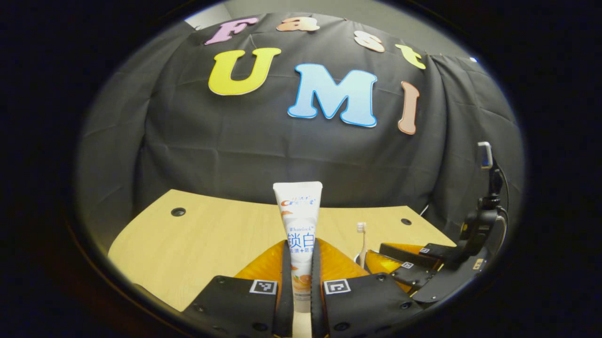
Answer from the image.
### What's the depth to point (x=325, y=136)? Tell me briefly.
Its depth is about 65.3 centimetres.

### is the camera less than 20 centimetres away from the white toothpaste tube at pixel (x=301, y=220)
yes

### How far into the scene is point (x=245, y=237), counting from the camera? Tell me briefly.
Its depth is about 38.6 centimetres.

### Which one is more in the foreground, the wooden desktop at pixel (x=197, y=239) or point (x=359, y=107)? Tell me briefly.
I'd say the wooden desktop at pixel (x=197, y=239).

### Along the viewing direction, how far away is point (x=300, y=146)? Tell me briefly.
It's 65.7 centimetres away.

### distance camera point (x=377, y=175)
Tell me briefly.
I'd say 71.5 centimetres.

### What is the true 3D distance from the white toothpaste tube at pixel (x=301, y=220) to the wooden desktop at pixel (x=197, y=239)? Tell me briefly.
~39.4 centimetres

